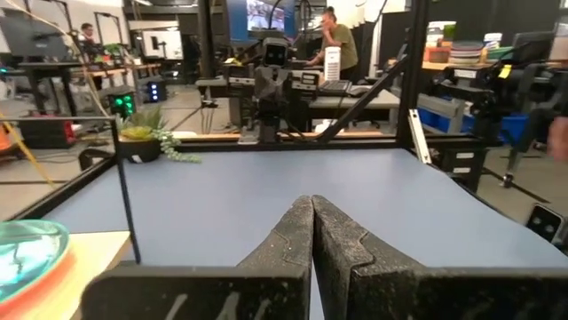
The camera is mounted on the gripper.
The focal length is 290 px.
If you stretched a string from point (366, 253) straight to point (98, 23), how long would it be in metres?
About 5.52 metres.
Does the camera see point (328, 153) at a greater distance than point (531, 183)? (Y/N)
N.
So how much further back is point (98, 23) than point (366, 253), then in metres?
About 4.23 metres.
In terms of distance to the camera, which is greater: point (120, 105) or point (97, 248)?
Point (120, 105).
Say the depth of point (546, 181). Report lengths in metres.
About 2.46 metres.
